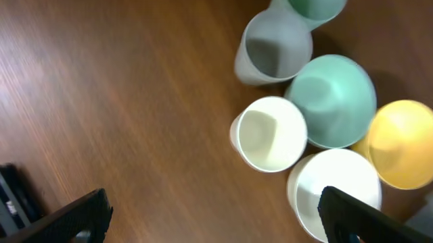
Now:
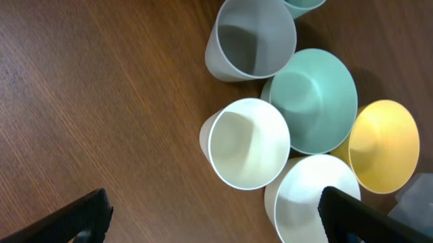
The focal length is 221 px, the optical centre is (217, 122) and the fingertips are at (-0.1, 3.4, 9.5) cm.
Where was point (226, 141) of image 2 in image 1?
[252, 135]
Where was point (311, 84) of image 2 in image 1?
[331, 86]
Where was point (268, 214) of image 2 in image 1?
[290, 202]
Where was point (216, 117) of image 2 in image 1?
[242, 114]
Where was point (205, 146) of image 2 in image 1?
[235, 139]
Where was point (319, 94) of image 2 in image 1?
[339, 95]
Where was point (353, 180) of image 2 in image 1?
[373, 175]
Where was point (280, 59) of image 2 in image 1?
[298, 63]
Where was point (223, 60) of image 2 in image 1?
[250, 66]
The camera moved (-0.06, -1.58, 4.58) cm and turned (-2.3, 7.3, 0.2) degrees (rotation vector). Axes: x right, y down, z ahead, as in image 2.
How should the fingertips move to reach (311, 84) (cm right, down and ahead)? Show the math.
Same point in image 1: (331, 86)
Lens distortion: small
Without the rotation = (331, 86) rotated by (2.3, -7.3, -0.2) degrees = (298, 79)
Disparity in x = 298 - 311 = -13 px
Pixels from centre = 298 - 217 = 81 px
Depth = (focal length * move right - pixels from centre * move ahead) / disparity = (221 * (-0.06) - 81 * 4.58) / (-13) = (-13.26 - 370.98) / (-13) = -384.24 / (-13) = 29.6 cm
Right of the camera ~ 12.7 cm
Down from the camera ~ -5.1 cm
Offset = (right, down, depth) - fingertips = (12.7, -5.1, 29.6) - (-0.1, 3.4, 9.5) = (12.8, -8.5, 20.1) cm
Between the fingers? no
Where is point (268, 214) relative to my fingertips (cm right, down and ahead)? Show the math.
Same point in image 1: (290, 202)
Lens distortion: small
Without the rotation = (290, 202) rotated by (2.3, -7.3, -0.2) degrees = (259, 189)
Disparity in y = 189 - 214 = -25 px
Pixels from centre = 189 - 122 = 67 px
Depth = (focal length * move down - pixels from centre * move ahead) / disparity = (221 * (-1.58) - 67 * 4.58) / (-25) = (-349.18 - 306.86) / (-25) = -656.04 / (-25) = 26.2 cm
Right of the camera ~ 6.1 cm
Down from the camera ~ 11.1 cm
Offset = (right, down, depth) - fingertips = (6.1, 11.1, 26.2) - (-0.1, 3.4, 9.5) = (6.2, 7.7, 16.7) cm
Between the fingers? no
